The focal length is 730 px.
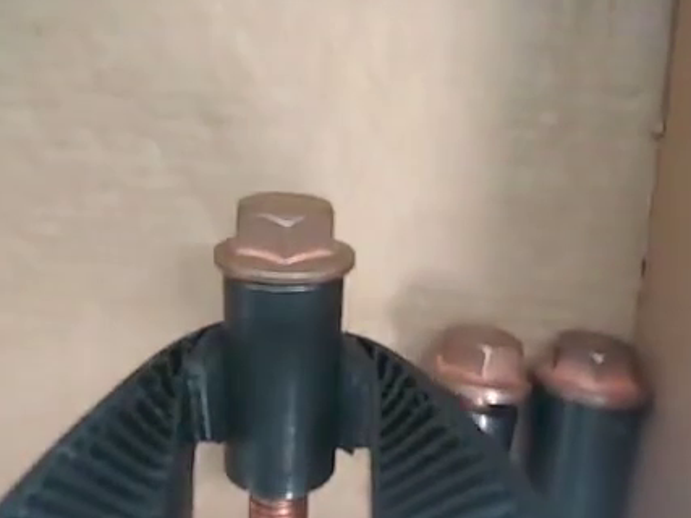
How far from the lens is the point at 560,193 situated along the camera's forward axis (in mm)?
142

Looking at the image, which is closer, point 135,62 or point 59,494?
point 59,494

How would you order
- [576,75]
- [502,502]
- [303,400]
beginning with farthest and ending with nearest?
1. [576,75]
2. [303,400]
3. [502,502]

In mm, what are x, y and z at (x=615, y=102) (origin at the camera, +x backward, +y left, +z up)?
(-138, -52, 30)

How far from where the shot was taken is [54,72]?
0.153 metres

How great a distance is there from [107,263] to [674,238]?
0.113m

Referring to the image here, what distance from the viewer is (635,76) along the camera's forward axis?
137 mm

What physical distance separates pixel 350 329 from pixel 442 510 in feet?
0.218

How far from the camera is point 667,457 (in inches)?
4.92

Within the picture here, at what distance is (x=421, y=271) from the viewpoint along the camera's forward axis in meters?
0.148

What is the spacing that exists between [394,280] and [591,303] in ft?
0.129

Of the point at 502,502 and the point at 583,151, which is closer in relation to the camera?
the point at 502,502

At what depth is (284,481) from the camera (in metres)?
0.117

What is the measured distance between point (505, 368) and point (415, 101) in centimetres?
5.5

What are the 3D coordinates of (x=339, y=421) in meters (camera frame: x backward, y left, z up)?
(-0.120, 0.001, -0.026)

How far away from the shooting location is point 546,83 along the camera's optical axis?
0.140m

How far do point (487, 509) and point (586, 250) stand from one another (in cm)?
7.0

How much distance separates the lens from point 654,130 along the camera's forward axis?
0.138m

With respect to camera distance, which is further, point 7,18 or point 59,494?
point 7,18

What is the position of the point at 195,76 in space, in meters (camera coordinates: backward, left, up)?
(-0.149, 0.031, 0.037)

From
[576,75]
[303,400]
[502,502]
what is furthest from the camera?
[576,75]

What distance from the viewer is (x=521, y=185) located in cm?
14.3
